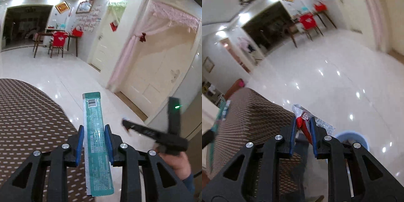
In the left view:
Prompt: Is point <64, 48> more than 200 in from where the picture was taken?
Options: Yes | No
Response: No

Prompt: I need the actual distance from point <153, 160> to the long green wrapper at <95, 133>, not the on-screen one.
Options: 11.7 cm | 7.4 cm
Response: 7.4 cm

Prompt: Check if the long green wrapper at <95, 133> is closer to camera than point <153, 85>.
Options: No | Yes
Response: Yes

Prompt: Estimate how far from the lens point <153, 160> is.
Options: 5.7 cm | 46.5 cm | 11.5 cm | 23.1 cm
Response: 5.7 cm

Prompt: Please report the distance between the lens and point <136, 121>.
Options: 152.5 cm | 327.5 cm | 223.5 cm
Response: 152.5 cm

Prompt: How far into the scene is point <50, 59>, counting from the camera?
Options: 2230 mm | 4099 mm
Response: 2230 mm

